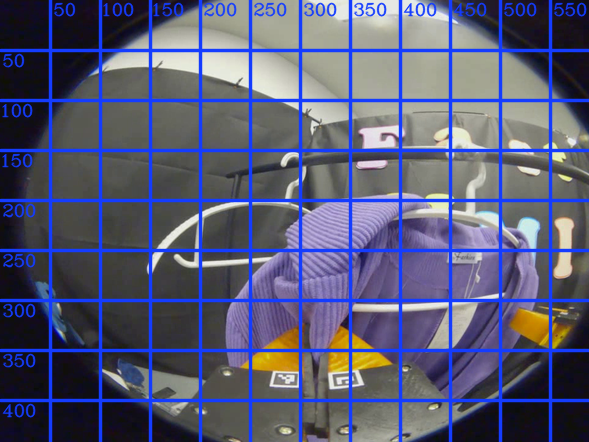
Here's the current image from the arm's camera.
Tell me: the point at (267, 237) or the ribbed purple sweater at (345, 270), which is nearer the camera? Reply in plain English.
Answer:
The ribbed purple sweater at (345, 270) is closer.
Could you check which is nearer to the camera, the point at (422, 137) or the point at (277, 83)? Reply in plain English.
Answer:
The point at (422, 137), it seems.
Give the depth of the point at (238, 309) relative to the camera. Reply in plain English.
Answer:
About 13.5 cm from the camera.
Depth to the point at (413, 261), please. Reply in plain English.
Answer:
I'd estimate 14.1 cm.
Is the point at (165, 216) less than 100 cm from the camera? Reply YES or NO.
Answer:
YES
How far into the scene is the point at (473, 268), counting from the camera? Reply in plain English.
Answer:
Roughly 12.9 cm.
